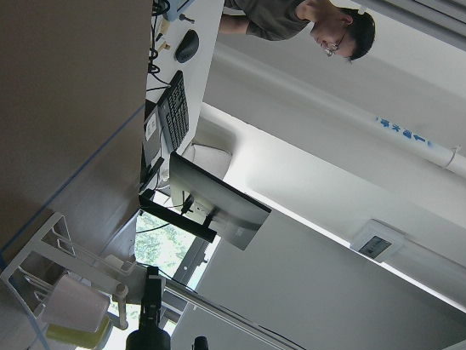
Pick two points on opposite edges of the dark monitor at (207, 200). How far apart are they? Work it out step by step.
Actual size ≈ 31.1 cm
Edges: (169, 178), (257, 229)
Apparent size = sqrt((257 - 169)^2 + (229 - 178)^2) = 102 px
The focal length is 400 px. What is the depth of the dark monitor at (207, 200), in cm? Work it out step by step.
Distance = focal length * actual size / apparent size = 400 * 31.1 / 102 = 122.0 cm
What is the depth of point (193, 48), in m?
1.181
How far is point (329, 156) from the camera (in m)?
2.411
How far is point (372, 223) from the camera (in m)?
2.556
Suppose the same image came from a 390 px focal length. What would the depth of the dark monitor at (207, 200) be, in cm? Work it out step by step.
Distance = focal length * actual size / apparent size = 390 * 31.1 / 102 = 118.9 cm
